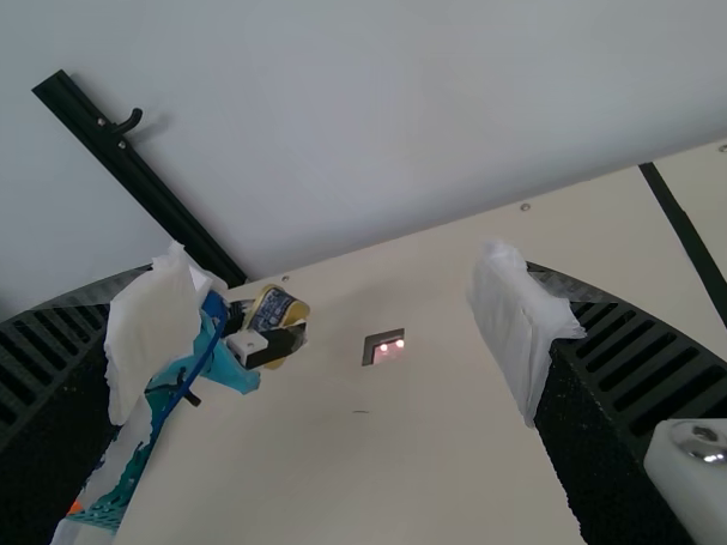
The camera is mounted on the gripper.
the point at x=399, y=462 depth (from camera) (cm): 53
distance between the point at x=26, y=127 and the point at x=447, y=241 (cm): 73
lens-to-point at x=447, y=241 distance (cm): 74
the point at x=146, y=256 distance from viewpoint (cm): 97
